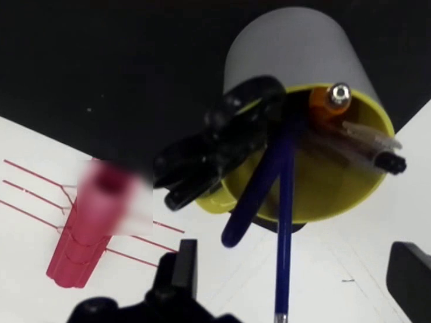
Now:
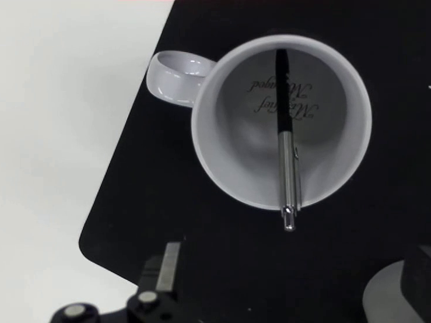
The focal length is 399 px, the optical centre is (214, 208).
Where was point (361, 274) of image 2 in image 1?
[217, 42]
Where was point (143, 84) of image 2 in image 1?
out of view
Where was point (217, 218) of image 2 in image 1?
out of view
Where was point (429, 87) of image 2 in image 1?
out of view
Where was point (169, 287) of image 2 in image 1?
on the gripper
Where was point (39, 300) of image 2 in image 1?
out of view
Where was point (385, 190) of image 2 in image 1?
out of view
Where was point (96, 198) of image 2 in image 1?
out of view
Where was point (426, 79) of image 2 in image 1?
out of view
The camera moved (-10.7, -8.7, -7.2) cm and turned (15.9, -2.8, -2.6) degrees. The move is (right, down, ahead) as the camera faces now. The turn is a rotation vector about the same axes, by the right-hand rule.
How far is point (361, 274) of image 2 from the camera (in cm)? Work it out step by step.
Same point in image 1: (217, 42)
Lens distortion: small
With the camera's turn undone = (217, 42) rotated by (-15.9, 2.8, 2.6) degrees = (240, 162)
Disparity in x = 240 - 361 = -121 px
Pixels from centre = 240 - 214 = 26 px
Depth = (focal length × move right - pixels from centre × move ahead) / disparity = (399 × (-10.7) - 26 × (-7.2)) / (-121) = (-4269.3 - (-187.2)) / (-121) = -4082.1 / (-121) = 33.7 cm
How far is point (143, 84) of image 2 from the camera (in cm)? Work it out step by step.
Same point in image 1: out of view, so can't triangulate
Depth by eye ≈ 30.0 cm
